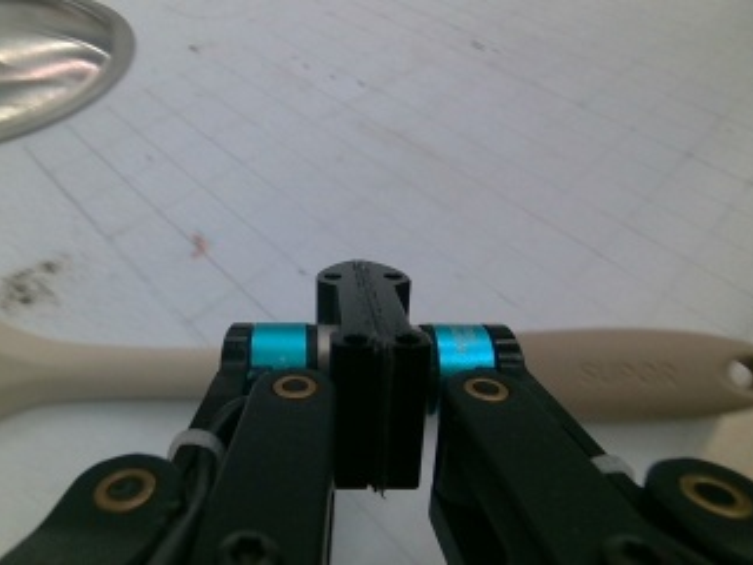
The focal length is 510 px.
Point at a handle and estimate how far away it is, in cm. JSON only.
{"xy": [622, 373], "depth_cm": 11.6}
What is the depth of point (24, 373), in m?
0.136
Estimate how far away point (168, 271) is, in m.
0.167
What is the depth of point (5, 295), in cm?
16.1
